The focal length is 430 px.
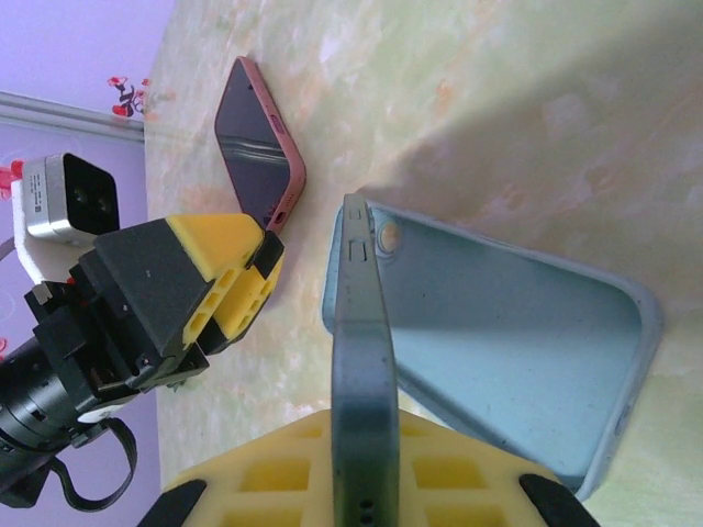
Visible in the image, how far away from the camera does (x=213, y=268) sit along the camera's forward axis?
0.595 ft

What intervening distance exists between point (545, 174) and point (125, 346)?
0.182m

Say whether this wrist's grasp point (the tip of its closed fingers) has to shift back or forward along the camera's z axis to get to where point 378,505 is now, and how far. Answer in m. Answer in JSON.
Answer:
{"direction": "back", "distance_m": 0.035}

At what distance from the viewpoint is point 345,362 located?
62mm

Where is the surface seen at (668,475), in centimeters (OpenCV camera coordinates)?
(8.5, 5.7, 11.5)

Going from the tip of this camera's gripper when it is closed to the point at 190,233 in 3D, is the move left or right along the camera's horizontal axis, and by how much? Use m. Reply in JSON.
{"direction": "left", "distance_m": 0.073}

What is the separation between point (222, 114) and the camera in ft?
1.176

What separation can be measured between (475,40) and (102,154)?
0.738 m

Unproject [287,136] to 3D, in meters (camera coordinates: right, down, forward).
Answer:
(-0.044, -0.084, 0.282)

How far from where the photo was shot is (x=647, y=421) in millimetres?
119

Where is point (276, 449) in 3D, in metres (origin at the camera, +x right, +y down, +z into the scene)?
(-0.013, 0.032, 0.073)

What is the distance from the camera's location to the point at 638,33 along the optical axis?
12.3 cm

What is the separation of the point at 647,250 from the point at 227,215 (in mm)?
165

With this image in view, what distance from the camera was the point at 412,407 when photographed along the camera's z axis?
0.191 metres

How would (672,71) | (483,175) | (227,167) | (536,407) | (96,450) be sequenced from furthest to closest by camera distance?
(96,450) > (227,167) > (483,175) > (536,407) > (672,71)

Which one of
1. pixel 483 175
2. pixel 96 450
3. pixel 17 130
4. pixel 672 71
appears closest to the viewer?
pixel 672 71

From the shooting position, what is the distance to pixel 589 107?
13.4 cm

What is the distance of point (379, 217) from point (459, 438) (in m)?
0.145

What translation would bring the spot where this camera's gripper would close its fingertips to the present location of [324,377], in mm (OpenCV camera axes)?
(-19, 29, 155)

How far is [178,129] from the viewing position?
51.2 centimetres

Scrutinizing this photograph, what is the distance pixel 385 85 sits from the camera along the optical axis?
8.38 inches

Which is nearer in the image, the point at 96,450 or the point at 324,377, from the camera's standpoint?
the point at 324,377

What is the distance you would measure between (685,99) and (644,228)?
36mm

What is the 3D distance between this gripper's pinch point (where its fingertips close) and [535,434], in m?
0.082

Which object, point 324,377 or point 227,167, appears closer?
point 324,377

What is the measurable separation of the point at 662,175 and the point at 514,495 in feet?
0.339

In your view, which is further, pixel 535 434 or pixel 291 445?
pixel 535 434
